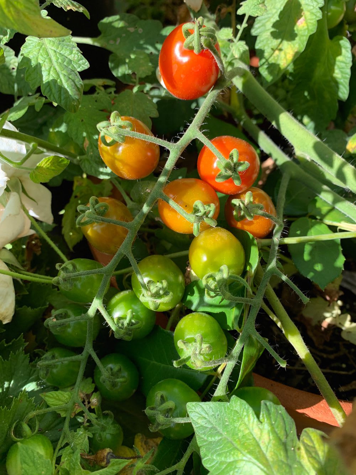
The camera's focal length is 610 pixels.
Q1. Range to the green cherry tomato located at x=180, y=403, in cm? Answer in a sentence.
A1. Measured from the camera, the green cherry tomato located at x=180, y=403 is 24.3 centimetres away.

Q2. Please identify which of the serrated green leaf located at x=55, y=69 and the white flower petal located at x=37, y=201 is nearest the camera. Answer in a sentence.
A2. In this photo, of the serrated green leaf located at x=55, y=69 and the white flower petal located at x=37, y=201, the one closer to the camera is the serrated green leaf.

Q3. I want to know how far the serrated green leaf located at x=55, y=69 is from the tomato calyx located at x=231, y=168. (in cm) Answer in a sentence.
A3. The vector from the serrated green leaf located at x=55, y=69 to the tomato calyx located at x=231, y=168 has a length of 8.6 centimetres.

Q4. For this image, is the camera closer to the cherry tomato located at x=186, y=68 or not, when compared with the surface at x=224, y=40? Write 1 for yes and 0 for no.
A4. 1

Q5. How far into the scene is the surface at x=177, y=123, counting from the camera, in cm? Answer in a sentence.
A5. From where the picture was taken, the surface at x=177, y=123 is about 34.2 centimetres away.

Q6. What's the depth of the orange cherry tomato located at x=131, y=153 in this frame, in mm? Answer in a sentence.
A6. Measured from the camera, the orange cherry tomato located at x=131, y=153 is 253 millimetres away.

